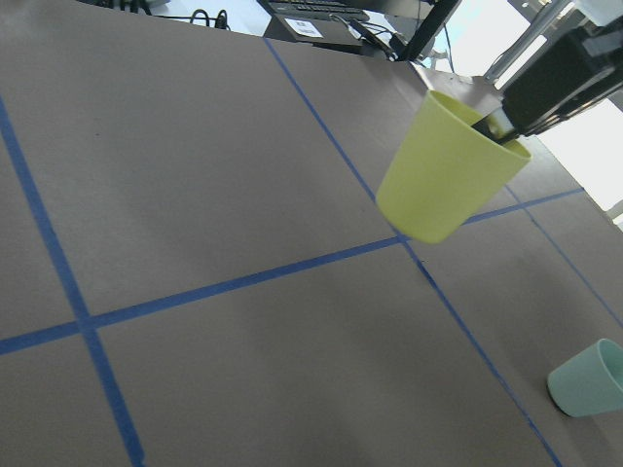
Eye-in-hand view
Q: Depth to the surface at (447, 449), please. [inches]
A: I'd estimate 16.9 inches.
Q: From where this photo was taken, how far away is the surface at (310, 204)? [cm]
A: Maybe 53.8 centimeters.
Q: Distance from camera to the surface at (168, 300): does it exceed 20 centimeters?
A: yes
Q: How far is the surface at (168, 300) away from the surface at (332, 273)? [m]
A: I'd say 0.183 meters.
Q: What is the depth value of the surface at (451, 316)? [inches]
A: Somewhere near 21.8 inches.
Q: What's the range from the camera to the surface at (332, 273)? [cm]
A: I'd estimate 48.9 centimeters.
